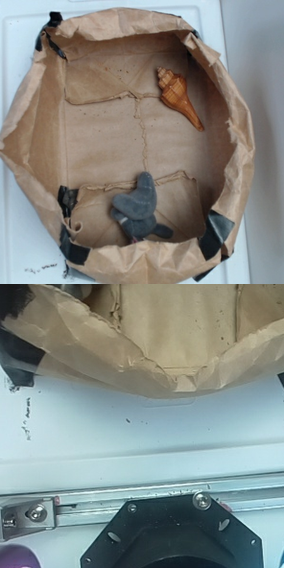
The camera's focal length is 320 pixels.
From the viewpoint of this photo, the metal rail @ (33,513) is 26.1 centimetres away.
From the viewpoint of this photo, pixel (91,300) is 26.8 centimetres away.
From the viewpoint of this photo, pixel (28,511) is 26.0 centimetres away.
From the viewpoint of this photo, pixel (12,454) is 27.1 centimetres away.
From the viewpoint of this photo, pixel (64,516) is 26.7 centimetres away.
